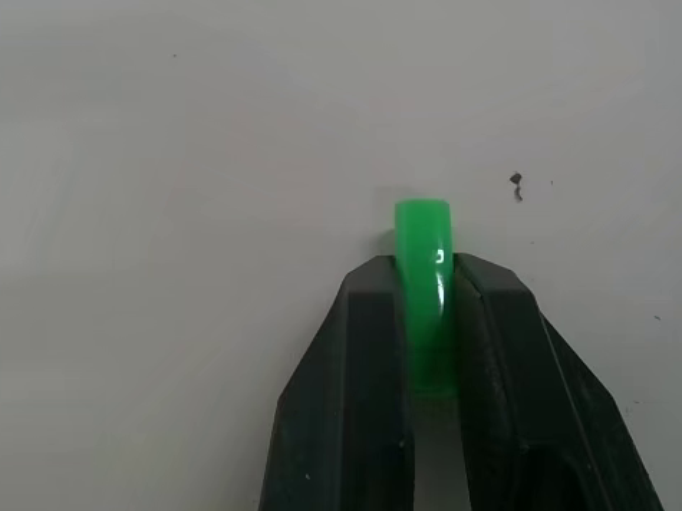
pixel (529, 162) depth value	4.3in
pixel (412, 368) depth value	3.4in
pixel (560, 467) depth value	2.4in
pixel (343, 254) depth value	4.1in
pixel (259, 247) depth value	4.2in
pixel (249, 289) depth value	4.0in
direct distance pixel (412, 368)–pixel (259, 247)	1.5in
